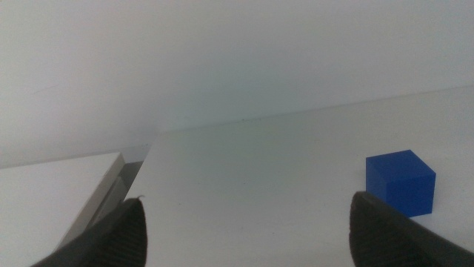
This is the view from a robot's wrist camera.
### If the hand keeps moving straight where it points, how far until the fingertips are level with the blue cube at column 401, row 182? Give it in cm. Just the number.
19.0

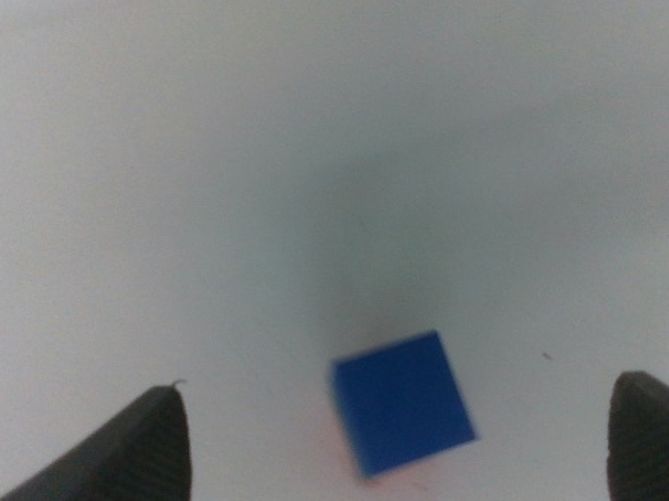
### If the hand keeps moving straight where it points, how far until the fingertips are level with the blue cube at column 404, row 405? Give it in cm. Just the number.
15.1

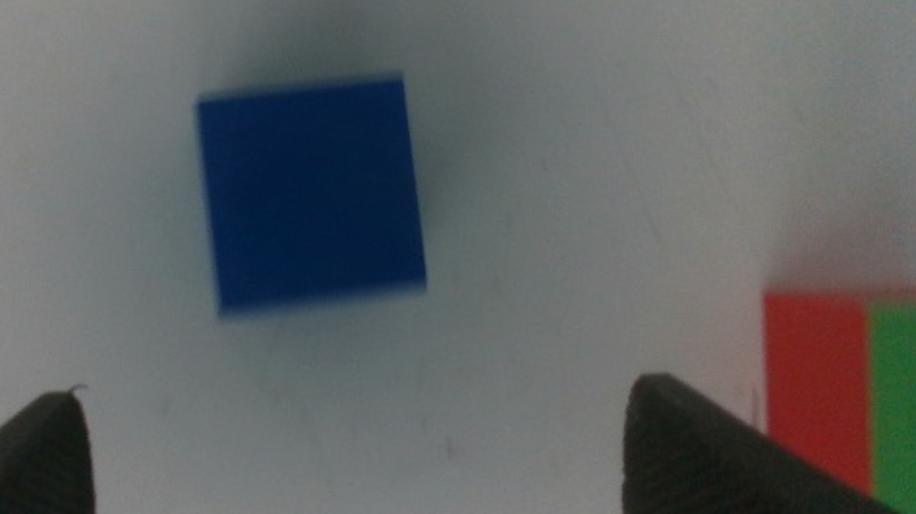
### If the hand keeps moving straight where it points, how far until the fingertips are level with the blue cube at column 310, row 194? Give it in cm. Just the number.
9.0

